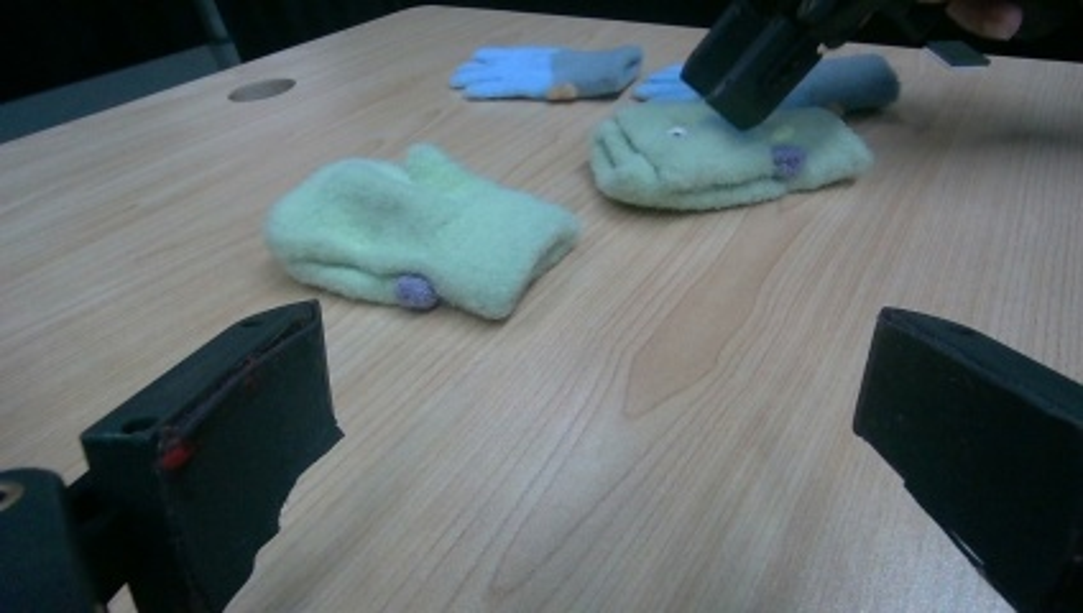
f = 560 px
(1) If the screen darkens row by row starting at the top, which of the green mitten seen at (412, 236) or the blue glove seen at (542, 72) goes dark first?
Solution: the blue glove
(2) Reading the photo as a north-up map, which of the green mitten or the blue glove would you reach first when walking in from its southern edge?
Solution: the green mitten
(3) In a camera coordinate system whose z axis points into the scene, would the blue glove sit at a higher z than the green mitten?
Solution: yes
